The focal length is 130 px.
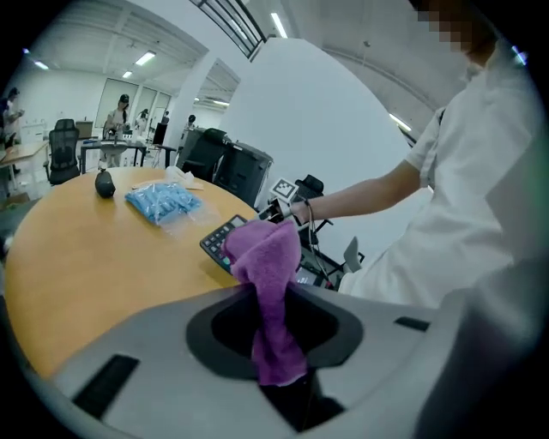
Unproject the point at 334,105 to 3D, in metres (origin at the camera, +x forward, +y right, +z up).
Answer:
(1.518, 0.961, 1.785)

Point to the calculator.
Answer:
[219,243]

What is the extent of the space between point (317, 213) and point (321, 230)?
1895 mm

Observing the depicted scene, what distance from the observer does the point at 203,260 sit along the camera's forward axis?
0.32 metres

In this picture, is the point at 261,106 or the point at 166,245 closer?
the point at 166,245

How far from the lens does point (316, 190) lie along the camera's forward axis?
73.71 inches

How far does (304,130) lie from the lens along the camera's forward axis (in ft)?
5.83

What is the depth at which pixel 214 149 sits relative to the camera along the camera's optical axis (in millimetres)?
1342

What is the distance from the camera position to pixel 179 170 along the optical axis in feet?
1.82

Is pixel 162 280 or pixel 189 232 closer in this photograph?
pixel 162 280

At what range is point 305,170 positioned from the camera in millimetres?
1918

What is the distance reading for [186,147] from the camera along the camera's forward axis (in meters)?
1.59

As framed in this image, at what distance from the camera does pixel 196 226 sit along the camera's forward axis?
15.84 inches

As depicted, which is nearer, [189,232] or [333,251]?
[189,232]

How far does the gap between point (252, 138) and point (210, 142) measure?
37.20 inches

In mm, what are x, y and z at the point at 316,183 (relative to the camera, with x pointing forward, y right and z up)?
(1827, 659, 535)

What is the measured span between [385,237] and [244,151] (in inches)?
99.40

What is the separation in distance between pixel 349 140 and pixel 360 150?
0.751 ft

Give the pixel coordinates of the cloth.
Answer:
[268,258]
